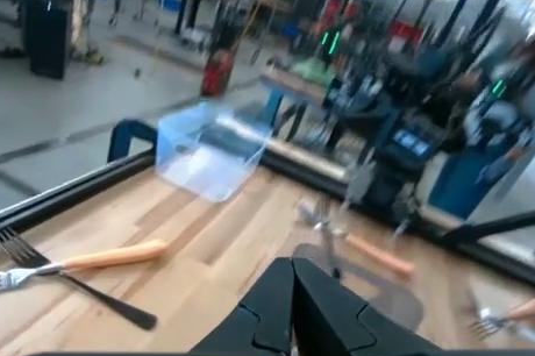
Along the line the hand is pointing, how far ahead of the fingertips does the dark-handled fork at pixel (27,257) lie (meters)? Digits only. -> 0.229
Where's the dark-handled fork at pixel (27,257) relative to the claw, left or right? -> left
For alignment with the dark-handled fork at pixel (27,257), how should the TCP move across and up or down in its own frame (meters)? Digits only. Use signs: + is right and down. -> [-0.236, 0.112]
